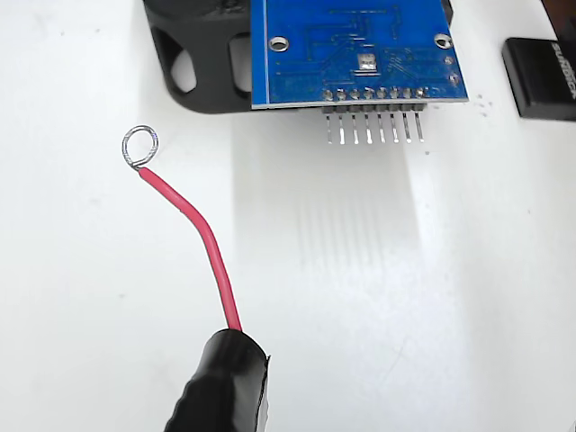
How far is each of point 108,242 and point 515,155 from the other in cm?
21.8

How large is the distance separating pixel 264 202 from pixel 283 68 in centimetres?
8.3

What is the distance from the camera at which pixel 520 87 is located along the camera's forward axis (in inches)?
12.77

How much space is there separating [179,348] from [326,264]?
80 mm

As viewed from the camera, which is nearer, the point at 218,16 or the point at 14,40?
the point at 218,16

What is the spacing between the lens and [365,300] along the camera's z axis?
0.935 ft

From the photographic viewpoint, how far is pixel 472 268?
290mm

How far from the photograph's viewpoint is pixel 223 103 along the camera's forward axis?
321 millimetres

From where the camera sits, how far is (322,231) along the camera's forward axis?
30.0cm

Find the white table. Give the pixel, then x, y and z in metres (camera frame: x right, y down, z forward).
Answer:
(378, 298), at (0.034, 0.037, 0.285)

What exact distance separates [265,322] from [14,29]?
0.891 feet

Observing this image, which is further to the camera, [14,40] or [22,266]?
[14,40]

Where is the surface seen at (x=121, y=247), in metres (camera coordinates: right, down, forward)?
(-0.091, 0.015, 0.297)

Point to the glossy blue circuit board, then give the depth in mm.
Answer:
(355, 49), 249 mm

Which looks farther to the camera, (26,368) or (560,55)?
(560,55)

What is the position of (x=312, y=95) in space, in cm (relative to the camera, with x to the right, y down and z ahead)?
(0.3, -4.8, 23.8)

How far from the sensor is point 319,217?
30.3 centimetres

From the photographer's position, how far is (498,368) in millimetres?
269

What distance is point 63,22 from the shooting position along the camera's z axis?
36.6cm
